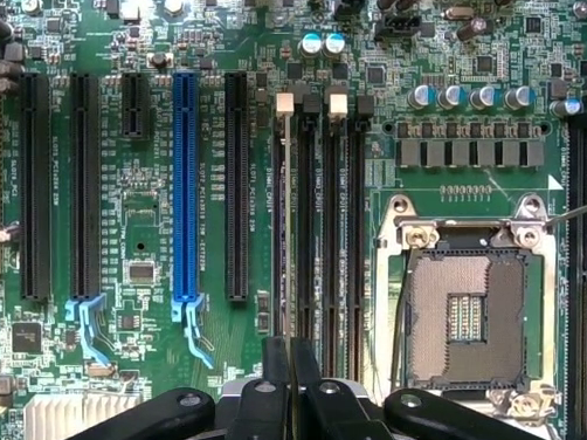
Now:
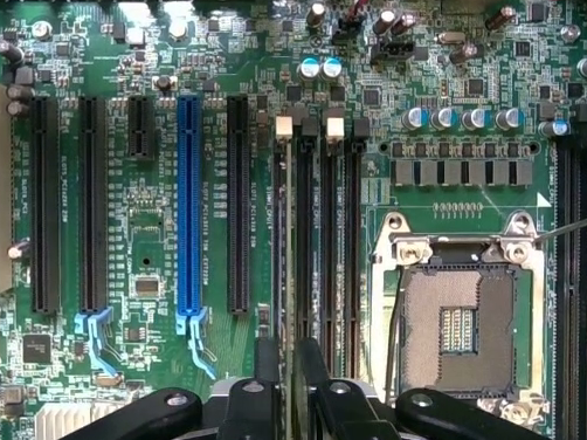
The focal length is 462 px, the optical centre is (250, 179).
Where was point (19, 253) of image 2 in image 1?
[7, 236]
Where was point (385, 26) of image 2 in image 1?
[390, 0]
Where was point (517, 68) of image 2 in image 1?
[527, 45]
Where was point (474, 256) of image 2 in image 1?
[482, 241]
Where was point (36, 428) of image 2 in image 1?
[26, 421]
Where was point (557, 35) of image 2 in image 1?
[569, 11]
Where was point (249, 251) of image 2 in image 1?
[248, 235]
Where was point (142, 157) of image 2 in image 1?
[136, 136]
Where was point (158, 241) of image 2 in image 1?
[153, 225]
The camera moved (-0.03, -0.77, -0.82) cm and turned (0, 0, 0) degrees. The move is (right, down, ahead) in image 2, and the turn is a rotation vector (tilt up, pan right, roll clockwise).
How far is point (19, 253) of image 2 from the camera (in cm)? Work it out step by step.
Match in image 1: (7, 236)
Lens distortion: small
Without the rotation = (7, 236) rotated by (0, 0, 0) degrees = (7, 236)
Shift in y = 236 - 253 = -17 px
Pixels from centre = 236 - 179 = 57 px
Depth = (focal length · move down - pixels from centre · move ahead) / shift = (462 · (-0.77) - 57 · (-0.82)) / (-17) = (-355.74 - (-46.74)) / (-17) = -309 / (-17) = 18.2 cm
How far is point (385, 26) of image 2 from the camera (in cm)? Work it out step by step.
Match in image 1: (390, 0)
Lens distortion: small
Without the rotation = (390, 0) rotated by (0, 0, 0) degrees = (390, 0)
Shift in y = 0 - 26 = -26 px
Pixels from centre = 0 - 179 = -179 px
Depth = (focal length · move down - pixels from centre · move ahead) / shift = (462 · (-0.77) - (-179) · (-0.82)) / (-26) = (-355.74 - 146.78) / (-26) = -502.52 / (-26) = 19.3 cm
